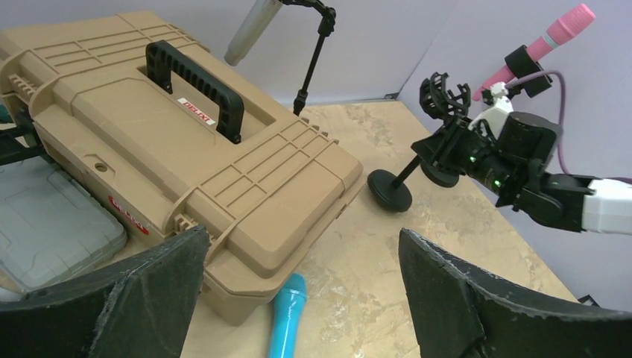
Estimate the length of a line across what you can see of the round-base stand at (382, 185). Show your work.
True size ≈ 10.6 cm
Endpoints: (370, 173), (407, 209)
Size in the image = √((407 - 370)² + (209 - 173)²) = 52 px
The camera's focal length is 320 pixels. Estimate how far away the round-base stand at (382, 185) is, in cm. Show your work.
Distance from the camera = focal length · true size / size in the image = 320 · 10.6 / 52 = 65.2 cm
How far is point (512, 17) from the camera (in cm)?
75.2
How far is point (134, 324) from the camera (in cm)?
8.7
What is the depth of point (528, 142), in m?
0.42
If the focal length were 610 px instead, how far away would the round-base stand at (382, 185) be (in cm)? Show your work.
Distance from the camera = focal length · true size / size in the image = 610 · 10.6 / 52 = 124.3 cm
